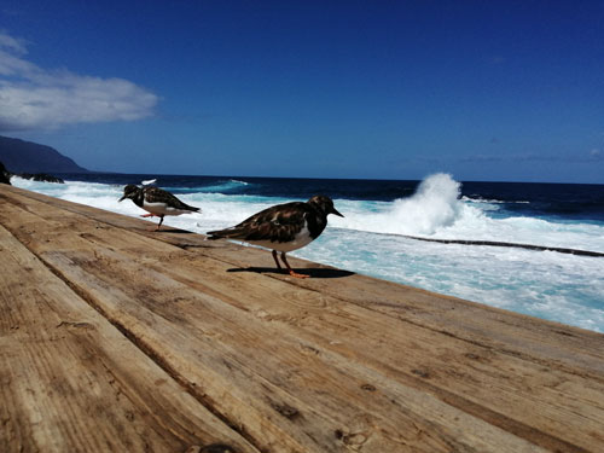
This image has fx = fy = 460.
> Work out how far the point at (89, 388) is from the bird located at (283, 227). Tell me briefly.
~40.5 centimeters
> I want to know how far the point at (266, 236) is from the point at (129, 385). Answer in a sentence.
That's roughly 37.8 centimeters.
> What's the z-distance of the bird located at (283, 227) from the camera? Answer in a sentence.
I'd estimate 70.2 centimeters.
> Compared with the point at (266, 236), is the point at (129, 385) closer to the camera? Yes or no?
yes
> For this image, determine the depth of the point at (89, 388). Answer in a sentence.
It's roughly 33.6 centimeters from the lens.
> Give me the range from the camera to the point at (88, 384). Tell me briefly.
Looks like 33.9 centimeters.
